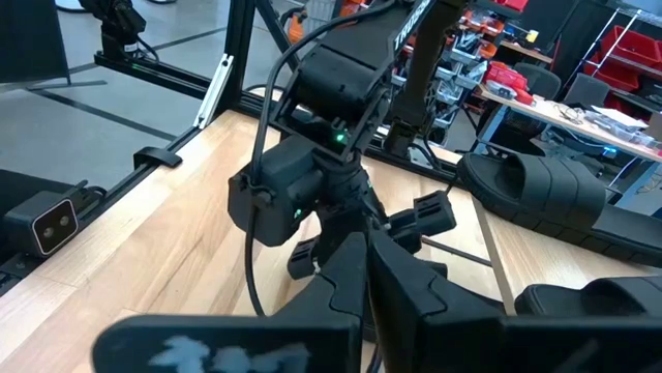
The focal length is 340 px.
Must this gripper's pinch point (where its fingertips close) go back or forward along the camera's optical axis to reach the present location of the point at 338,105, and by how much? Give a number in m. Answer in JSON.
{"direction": "forward", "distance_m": 0.153}

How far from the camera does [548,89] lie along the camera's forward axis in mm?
2412

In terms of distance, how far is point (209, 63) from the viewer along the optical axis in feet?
8.802

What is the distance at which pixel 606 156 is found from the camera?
10.088ft

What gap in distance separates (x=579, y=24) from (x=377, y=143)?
12.540 ft

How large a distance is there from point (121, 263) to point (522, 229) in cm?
39.9

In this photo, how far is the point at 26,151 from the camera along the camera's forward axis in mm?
1472

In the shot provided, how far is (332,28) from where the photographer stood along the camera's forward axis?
280mm

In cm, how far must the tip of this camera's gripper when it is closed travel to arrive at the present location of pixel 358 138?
17.8

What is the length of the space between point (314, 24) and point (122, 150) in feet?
4.667

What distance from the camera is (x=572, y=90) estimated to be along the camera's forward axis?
3024 millimetres

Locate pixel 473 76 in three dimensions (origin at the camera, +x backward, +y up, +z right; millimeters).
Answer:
(-1872, 621, 793)

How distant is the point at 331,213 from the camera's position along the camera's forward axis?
310mm

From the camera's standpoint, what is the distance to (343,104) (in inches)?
10.22

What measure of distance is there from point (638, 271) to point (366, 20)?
0.360 meters

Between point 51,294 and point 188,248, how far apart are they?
0.121m

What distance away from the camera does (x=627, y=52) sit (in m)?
3.255

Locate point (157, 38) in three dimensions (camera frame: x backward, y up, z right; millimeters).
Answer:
(-2799, 1246, -1468)

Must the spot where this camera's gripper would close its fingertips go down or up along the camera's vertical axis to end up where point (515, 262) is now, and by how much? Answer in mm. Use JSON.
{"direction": "down", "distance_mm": 46}

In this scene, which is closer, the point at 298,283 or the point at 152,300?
the point at 152,300

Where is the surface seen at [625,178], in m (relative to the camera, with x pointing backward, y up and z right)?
(-2.208, 0.054, 1.954)

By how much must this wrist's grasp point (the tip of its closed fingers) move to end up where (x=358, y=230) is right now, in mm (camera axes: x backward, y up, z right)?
(-176, -18, 12)

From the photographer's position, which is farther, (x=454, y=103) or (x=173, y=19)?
(x=173, y=19)

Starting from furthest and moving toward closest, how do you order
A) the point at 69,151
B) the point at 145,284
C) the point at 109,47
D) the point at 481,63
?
the point at 481,63 → the point at 69,151 → the point at 109,47 → the point at 145,284

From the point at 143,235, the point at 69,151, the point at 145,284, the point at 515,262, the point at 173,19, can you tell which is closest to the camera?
the point at 515,262

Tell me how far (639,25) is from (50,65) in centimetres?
494.3

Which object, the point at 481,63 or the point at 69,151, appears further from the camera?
the point at 481,63
